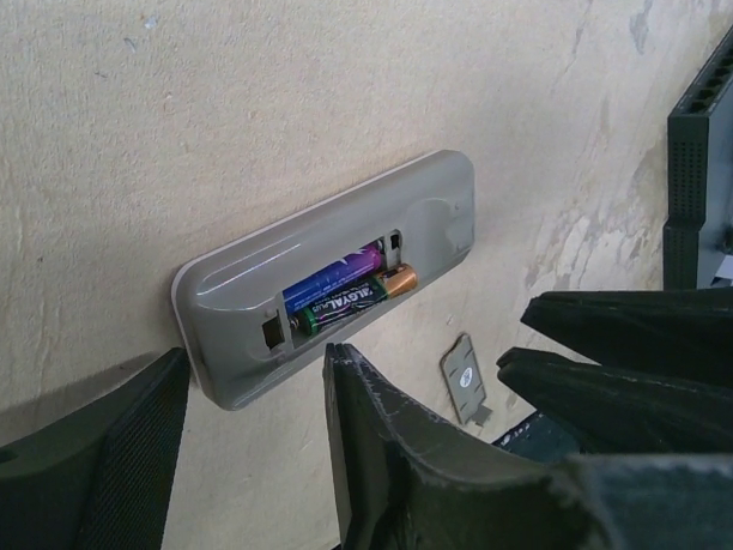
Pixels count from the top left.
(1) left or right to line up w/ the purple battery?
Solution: right
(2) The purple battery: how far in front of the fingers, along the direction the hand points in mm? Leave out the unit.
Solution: 35
